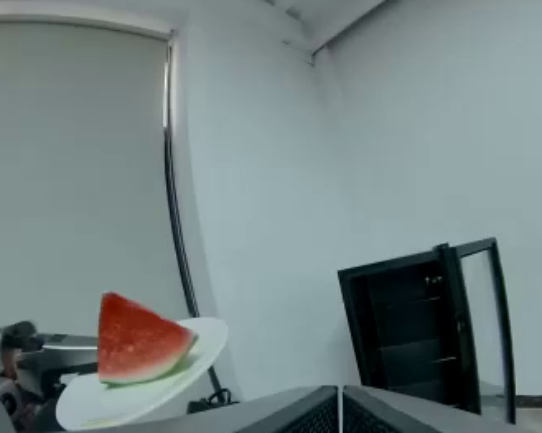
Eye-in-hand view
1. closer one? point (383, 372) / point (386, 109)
point (383, 372)
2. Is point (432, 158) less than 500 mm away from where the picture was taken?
no
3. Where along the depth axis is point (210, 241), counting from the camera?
approximately 1003 mm
